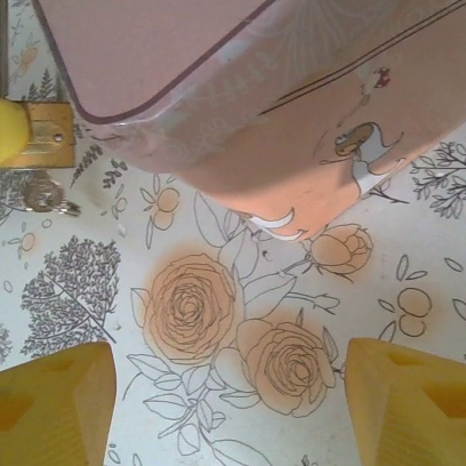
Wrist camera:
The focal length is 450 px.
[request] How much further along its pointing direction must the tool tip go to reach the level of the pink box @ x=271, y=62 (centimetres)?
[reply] 0.6 cm
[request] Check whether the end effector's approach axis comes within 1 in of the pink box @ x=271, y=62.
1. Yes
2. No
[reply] 2
